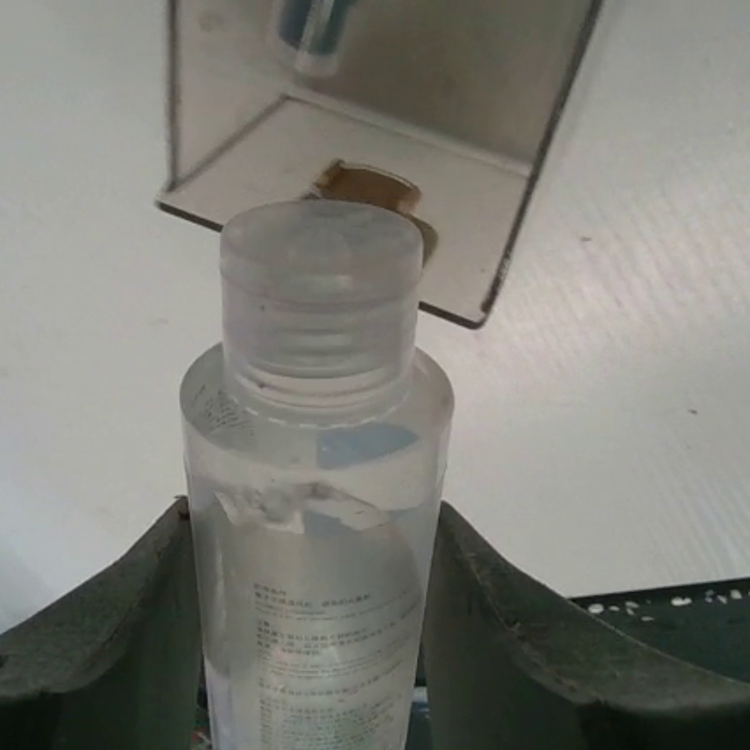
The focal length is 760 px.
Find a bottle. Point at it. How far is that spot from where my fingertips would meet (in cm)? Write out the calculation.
Where the fingertips would meet: at (316, 509), depth ≈ 14.9 cm
Bottle: at (316, 400), depth ≈ 10.1 cm
Ahead = object depth − fingertip depth = 10.1 − 14.9 = -4.8 cm
Right of the fingertips ≈ 0.0 cm
Down from the fingertips ≈ -2.0 cm
Total distance = √(ahead² + right² + down²) = √((-4.8)² + 0.0² + (-2.0)²) = 5.2 cm
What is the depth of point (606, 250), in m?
0.21
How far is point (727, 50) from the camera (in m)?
0.17
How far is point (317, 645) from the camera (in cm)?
11.9
